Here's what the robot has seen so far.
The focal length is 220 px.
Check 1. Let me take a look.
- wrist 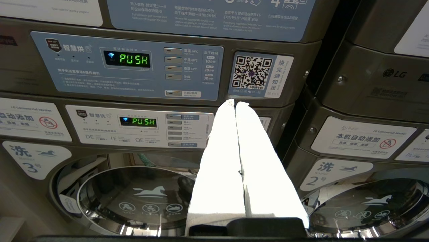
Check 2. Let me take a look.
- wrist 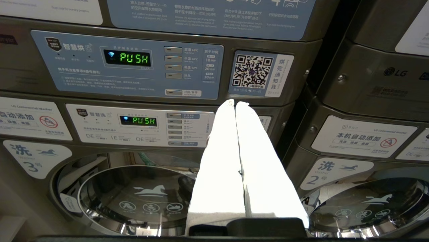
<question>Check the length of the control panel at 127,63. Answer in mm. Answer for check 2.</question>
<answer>280 mm</answer>
